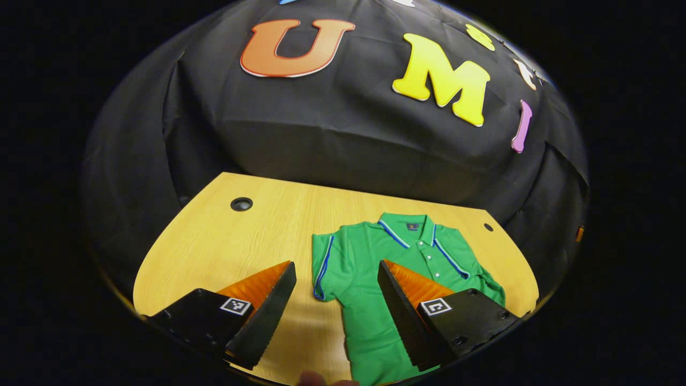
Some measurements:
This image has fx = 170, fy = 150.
**Question:** What distance is there between the wooden table near column 225, row 241 and point column 249, row 221 (cm)? Digits only.
**Answer:** 7.2

**Question:** What's the depth to the wooden table near column 225, row 241 (cm)? Digits only.
**Answer:** 24.1

**Question:** What's the depth to point column 363, row 114 (cm)? Digits only.
**Answer:** 38.1

**Question:** Along the viewing direction, how far away is point column 325, row 94 (cm)? Digits only.
**Answer:** 34.5

**Question:** I'm trying to tell which is farther from the camera, point column 438, row 203 or point column 249, row 221.
**Answer:** point column 438, row 203

**Question:** Which is farther out, point column 273, row 304 or point column 475, row 217?
**Answer:** point column 475, row 217

**Question:** how far apart point column 325, row 94 and point column 475, row 217
Give it in cm. Digits only.
**Answer:** 69.1

